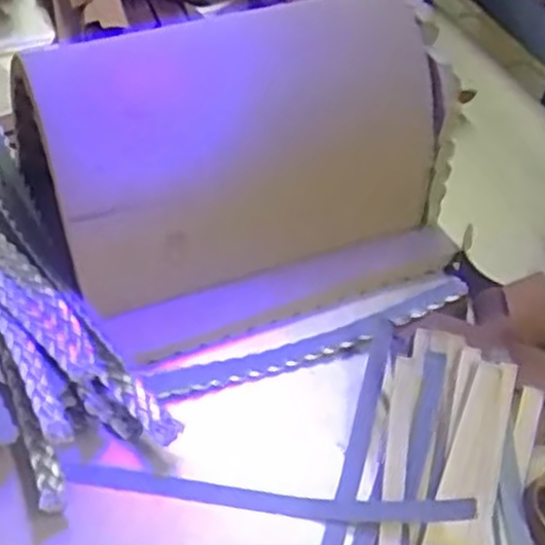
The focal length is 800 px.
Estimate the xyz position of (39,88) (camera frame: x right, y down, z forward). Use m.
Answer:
(-0.099, -0.078, 0.331)

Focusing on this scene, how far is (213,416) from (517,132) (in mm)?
275

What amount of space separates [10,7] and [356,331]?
1.168 feet

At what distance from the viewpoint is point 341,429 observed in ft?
1.204

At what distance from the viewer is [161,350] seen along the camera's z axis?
0.373 metres

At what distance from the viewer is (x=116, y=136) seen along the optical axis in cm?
33.8

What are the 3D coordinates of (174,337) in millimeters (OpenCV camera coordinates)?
(-47, 31, 378)

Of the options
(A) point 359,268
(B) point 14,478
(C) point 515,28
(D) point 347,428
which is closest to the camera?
(B) point 14,478

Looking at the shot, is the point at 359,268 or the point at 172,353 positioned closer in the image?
the point at 172,353

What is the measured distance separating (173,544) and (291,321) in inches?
4.86

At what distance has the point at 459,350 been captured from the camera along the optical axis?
0.360 metres

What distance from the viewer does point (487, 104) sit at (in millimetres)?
511

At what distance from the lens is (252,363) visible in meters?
0.380

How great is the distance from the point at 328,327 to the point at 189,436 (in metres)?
0.090

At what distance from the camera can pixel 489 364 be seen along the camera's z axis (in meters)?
0.353

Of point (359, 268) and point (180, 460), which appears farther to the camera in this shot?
point (359, 268)

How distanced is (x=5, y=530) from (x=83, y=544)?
3.3cm

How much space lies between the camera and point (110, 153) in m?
0.339

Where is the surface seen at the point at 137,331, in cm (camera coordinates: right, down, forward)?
(-6.4, 2.8, 37.3)

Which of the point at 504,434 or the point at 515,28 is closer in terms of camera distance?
the point at 504,434

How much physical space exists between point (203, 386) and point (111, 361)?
4.6 centimetres

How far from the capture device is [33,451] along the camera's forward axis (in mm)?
328

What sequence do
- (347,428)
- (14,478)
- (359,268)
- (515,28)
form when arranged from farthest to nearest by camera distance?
(515,28) → (359,268) → (347,428) → (14,478)
